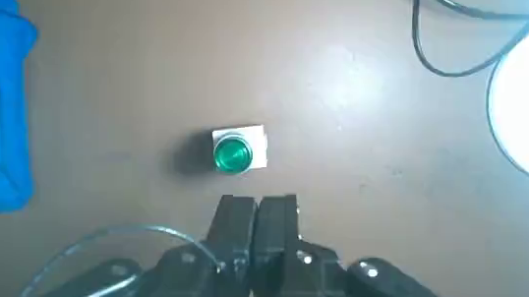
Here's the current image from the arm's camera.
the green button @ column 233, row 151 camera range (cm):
24.3
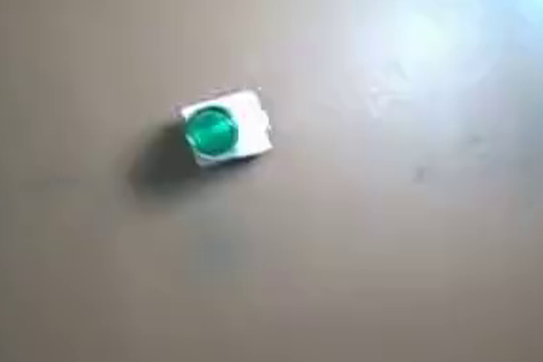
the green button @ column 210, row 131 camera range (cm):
33.2
